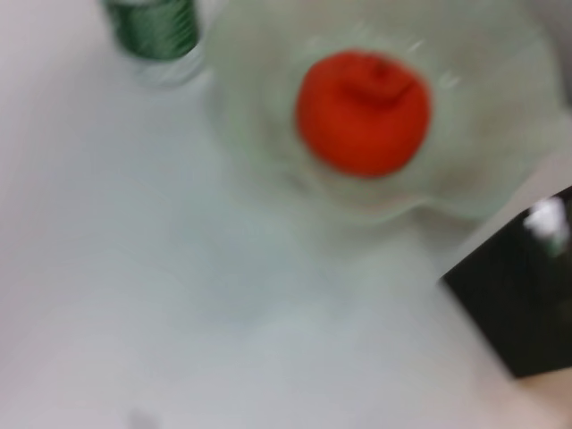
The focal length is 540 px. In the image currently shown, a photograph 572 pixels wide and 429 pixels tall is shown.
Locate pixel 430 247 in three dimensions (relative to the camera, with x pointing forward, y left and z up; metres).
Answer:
(0.344, -0.088, -0.020)

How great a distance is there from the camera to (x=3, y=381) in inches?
11.72

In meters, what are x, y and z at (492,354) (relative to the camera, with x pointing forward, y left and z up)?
(0.321, -0.118, -0.082)

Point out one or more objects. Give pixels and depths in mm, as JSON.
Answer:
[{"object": "bottle", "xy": [153, 27], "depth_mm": 315}, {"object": "pen holder", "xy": [527, 305], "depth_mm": 272}]

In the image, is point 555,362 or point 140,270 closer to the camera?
point 555,362

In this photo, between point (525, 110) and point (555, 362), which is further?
point (525, 110)

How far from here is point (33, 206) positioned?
0.34 m

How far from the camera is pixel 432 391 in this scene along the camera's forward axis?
0.31 m

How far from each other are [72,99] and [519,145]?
0.29 metres

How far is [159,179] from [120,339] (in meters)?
0.10

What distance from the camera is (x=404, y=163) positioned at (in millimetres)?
354

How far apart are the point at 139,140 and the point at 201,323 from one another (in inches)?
5.10

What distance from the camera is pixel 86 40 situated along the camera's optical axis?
0.39m

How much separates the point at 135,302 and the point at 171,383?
2.04 inches

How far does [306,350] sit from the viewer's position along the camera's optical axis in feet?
1.03

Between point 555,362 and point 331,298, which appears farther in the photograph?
point 331,298

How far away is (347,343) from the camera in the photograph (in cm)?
31.7

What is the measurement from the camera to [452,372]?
0.32m
